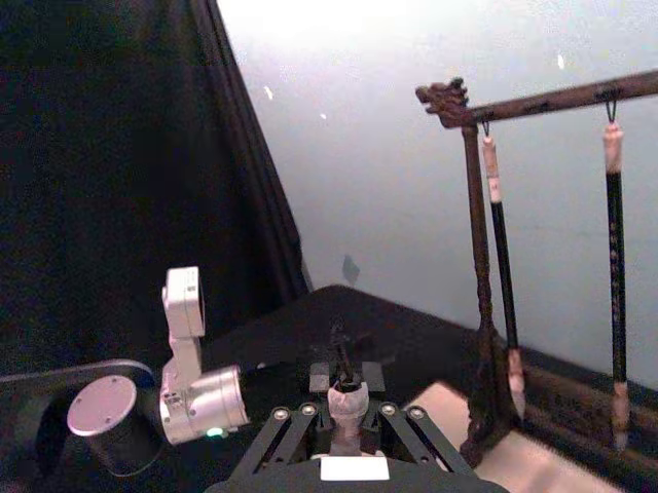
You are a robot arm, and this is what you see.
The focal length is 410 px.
Check which of the wooden brush rack at column 479, row 257 and the dark bench at column 406, row 334 is farther from the camera. Answer in JSON.
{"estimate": "dark bench"}
If I'm looking through this camera, how far away is the spot at pixel column 366, row 181, in cm? Answer in JSON.
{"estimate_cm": 72.5}
What distance is the pale wall at column 391, row 135 from the camera at, in cm? Answer in JSON.
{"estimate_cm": 63.3}
distance from camera to the spot at pixel column 567, row 265, in cm? Answer in JSON.
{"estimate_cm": 47.7}
How long would a straight line from the wooden brush rack at column 479, row 257 to the dark bench at column 406, row 334 be, in cm? Answer in JSON.
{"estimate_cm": 34.0}
